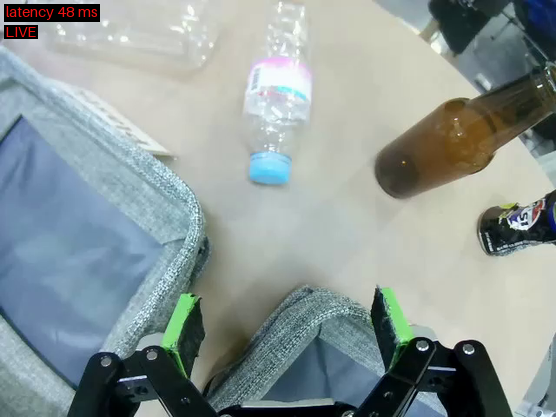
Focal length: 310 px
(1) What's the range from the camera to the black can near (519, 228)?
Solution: 244 mm.
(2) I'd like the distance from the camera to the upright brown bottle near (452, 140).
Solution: 186 mm.
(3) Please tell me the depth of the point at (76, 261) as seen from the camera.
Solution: 234 mm.
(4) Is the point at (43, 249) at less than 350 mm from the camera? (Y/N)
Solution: Y.
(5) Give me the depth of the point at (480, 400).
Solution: 64 mm.
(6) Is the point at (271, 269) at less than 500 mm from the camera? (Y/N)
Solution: Y.
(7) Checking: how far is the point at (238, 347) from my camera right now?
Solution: 250 mm.
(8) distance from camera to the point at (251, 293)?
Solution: 258 mm.
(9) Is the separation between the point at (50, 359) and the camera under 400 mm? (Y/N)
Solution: Y.
